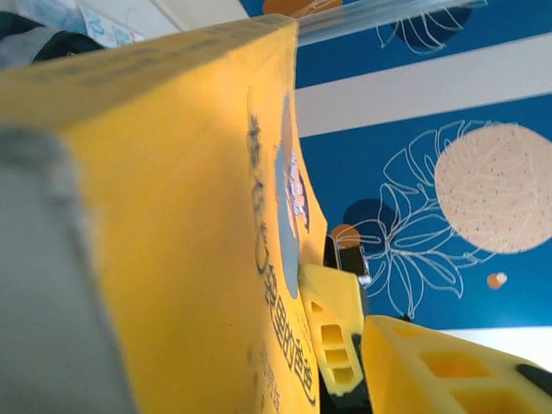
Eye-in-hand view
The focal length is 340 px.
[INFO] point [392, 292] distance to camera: 66.5 centimeters.
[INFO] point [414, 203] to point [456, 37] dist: 34.2 centimeters.
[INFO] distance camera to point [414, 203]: 67.0 centimeters.
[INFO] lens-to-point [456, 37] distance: 67.0 centimeters.
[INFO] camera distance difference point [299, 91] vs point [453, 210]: 10.5 centimeters.
